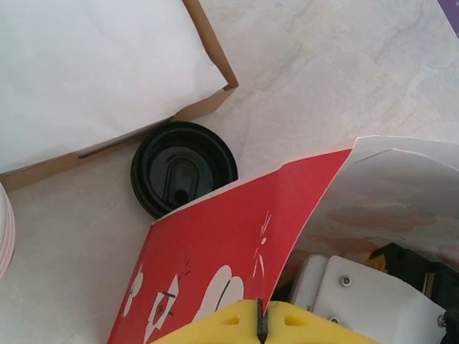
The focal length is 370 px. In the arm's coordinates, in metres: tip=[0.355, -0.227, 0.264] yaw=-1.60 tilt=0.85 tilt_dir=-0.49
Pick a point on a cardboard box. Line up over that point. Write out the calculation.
Cardboard box: at (15, 180)
Where the gripper would land: (141, 303)
Gap right in the picture ≈ -0.085 m
Gap up in the picture ≈ 0.084 m
Picture right, in the arm's axes = (cos(yaw), sin(yaw)) = (cos(-1.60), sin(-1.60)) = (-0.029, -1.000)
Picture up, in the arm's axes = (-sin(yaw), cos(yaw)) = (1.000, -0.029)
Move = gap right × picture right + gap up × picture up = -0.085 × (-0.029, -1.000) + 0.084 × (1.000, -0.029) = (0.086, 0.083) m
Target = tip + move = (0.355, -0.227) + (0.086, 0.083) = (0.441, -0.144) m
Distance to move = √(0.086² + 0.083²) = 0.120 m
Lined up before moving (within 0.02 m)? 0.120 ≥ 0.02, so no
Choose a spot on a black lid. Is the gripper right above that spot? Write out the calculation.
Black lid: at (182, 162)
Where the gripper would land: (141, 303)
Gap right in the picture ≈ 0.036 m
Gap up in the picture ≈ 0.118 m
Picture right, in the arm's axes = (cos(yaw), sin(yaw)) = (cos(-1.60), sin(-1.60)) = (-0.029, -1.000)
Picture up, in the arm's axes = (-sin(yaw), cos(yaw)) = (1.000, -0.029)
Move = gap right × picture right + gap up × picture up = 0.036 × (-0.029, -1.000) + 0.118 × (1.000, -0.029) = (0.117, -0.039) m
Target = tip + move = (0.355, -0.227) + (0.117, -0.039) = (0.472, -0.266) m
Distance to move = √(0.117² + (-0.039)²) = 0.123 m
Lined up (within 0.02 m)? 0.123 ≥ 0.02, so no
